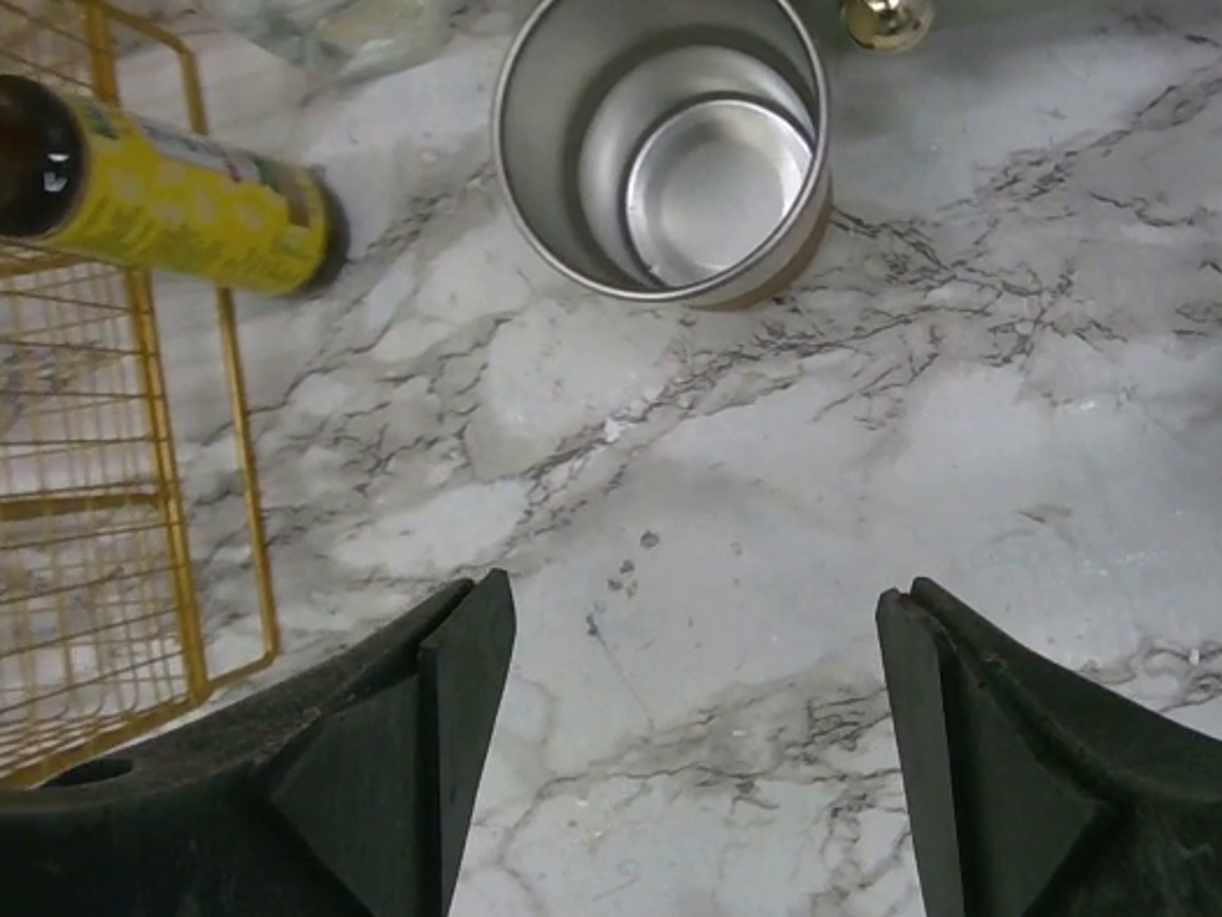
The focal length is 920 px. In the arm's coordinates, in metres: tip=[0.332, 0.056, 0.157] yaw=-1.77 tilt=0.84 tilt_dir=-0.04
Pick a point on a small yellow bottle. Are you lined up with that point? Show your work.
Small yellow bottle: pixel (91, 180)
Going straight down, the gripper lands at: (799, 527)
Error right in the image ≈ -0.152 m
Error up in the image ≈ 0.090 m
Image right, in the arm's axes = (cos(yaw), sin(yaw)) = (cos(-1.77), sin(-1.77)) = (-0.198, -0.980)
Image up, in the arm's axes = (-sin(yaw), cos(yaw)) = (0.980, -0.198)
Move = error right × image right + error up × image up = -0.152 × (-0.198, -0.980) + 0.090 × (0.980, -0.198) = (0.118, 0.131) m
Target = tip + move = (0.332, 0.056) + (0.118, 0.131) = (0.450, 0.187) m
Length of the move = √(0.118² + 0.131²) = 0.176 m
Lined up (within 0.02 m)? 0.176 ≥ 0.02, so no
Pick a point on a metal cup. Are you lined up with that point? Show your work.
Metal cup: pixel (662, 110)
Going straight down, the gripper lands at: (799, 527)
Error right in the image ≈ -0.038 m
Error up in the image ≈ 0.127 m
Image right, in the arm's axes = (cos(yaw), sin(yaw)) = (cos(-1.77), sin(-1.77)) = (-0.198, -0.980)
Image up, in the arm's axes = (-sin(yaw), cos(yaw)) = (0.980, -0.198)
Move = error right × image right + error up × image up = -0.038 × (-0.198, -0.980) + 0.127 × (0.980, -0.198) = (0.132, 0.012) m
Target = tip + move = (0.332, 0.056) + (0.132, 0.012) = (0.464, 0.068) m
Length of the move = √(0.132² + 0.012²) = 0.133 m
Lined up (within 0.02 m)? 0.133 ≥ 0.02, so no
